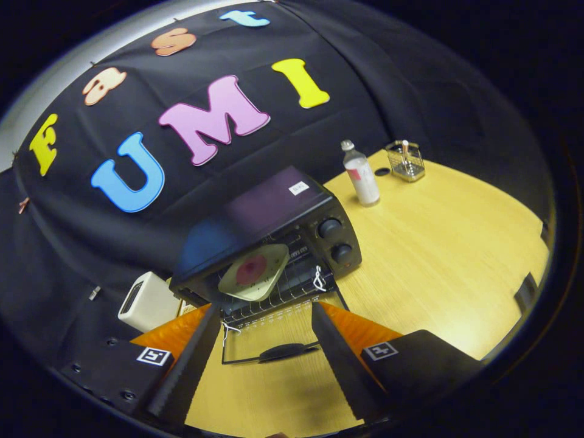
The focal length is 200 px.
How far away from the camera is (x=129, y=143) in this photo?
1.707 feet

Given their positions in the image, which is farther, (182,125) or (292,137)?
(292,137)

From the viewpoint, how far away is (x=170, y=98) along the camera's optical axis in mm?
513

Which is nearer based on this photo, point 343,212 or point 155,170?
point 343,212

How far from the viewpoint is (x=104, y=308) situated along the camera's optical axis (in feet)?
1.72

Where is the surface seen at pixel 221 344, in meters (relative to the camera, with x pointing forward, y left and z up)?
(0.331, 0.141, -0.312)

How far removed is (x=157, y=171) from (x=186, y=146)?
0.16m

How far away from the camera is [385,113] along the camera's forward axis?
79.6cm

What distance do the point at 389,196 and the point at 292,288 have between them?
0.37 m

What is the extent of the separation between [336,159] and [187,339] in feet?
2.89

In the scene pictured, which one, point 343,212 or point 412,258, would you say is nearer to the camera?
point 343,212

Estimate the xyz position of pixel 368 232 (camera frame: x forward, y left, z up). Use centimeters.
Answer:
(43.4, -17.8, -3.4)

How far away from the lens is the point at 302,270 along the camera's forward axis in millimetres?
389

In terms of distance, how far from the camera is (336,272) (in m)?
0.34

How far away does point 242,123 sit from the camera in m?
0.66

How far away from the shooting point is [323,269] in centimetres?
32.8

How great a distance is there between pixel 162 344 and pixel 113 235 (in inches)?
34.12

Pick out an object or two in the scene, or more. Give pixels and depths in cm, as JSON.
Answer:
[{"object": "dropped-open door", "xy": [273, 347], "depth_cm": 29.1}, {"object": "toaster oven", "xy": [268, 243], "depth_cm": 27.0}]
